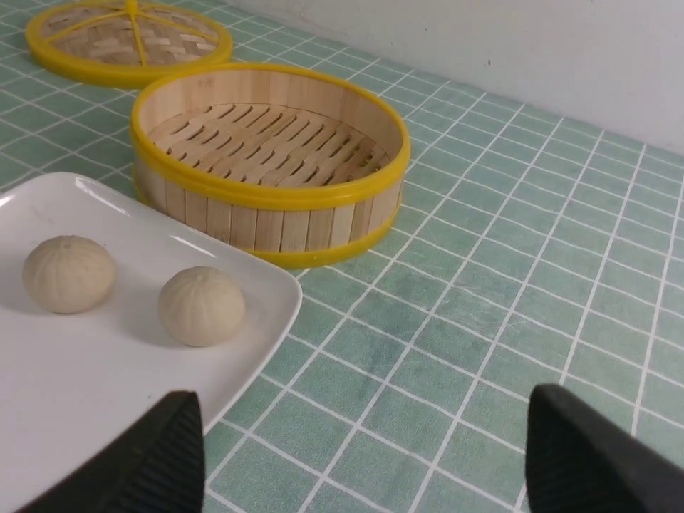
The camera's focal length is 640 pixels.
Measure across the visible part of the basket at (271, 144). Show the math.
True span ≈ 21.1 cm
Edge pixels: (131, 127), (399, 194)
Apparent span = √((399 - 131)² + (194 - 127)²) = 276 px
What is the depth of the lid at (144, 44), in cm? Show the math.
True span ≈ 22.2 cm
Edge pixels: (28, 44), (231, 44)
Apparent span = 231 - 28 = 203 px
Distance = focal length · true span / apparent span = 640 · 22.2 / 203 = 70.0 cm
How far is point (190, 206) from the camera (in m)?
0.47
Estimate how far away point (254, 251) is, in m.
0.48
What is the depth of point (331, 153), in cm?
58.2
